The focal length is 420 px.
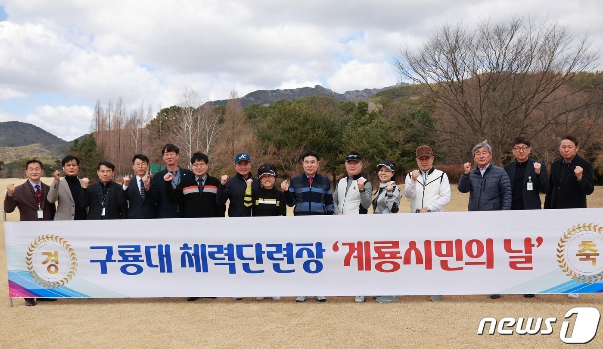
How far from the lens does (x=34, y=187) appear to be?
536cm

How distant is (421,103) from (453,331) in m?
33.7

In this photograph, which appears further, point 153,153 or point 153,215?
point 153,153

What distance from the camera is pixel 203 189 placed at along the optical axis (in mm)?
5164

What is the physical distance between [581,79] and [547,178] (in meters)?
25.1

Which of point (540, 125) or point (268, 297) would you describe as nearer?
point (268, 297)

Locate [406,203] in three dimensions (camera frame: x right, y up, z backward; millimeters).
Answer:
(4741, -1299, -18875)

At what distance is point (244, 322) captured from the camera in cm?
413

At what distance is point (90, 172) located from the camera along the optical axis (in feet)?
139

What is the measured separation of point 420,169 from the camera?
5.08m

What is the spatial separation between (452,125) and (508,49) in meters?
4.41

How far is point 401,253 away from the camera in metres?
4.51

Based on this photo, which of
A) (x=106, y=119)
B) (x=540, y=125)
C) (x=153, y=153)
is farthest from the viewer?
(x=106, y=119)

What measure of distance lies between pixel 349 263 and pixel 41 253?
3.52m

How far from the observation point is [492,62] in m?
19.7

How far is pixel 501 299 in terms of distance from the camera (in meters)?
4.59

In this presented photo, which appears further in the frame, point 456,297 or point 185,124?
point 185,124

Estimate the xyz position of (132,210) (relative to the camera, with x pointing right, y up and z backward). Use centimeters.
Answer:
(-218, -47, -539)

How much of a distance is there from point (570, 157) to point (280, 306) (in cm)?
382

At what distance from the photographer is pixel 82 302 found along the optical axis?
4.92m

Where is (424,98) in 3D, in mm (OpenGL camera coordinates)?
(6489, 4023, -22125)

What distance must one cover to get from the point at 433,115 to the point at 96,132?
145 ft

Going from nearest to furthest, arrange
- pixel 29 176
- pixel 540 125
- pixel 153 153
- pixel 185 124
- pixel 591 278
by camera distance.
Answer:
1. pixel 591 278
2. pixel 29 176
3. pixel 540 125
4. pixel 185 124
5. pixel 153 153
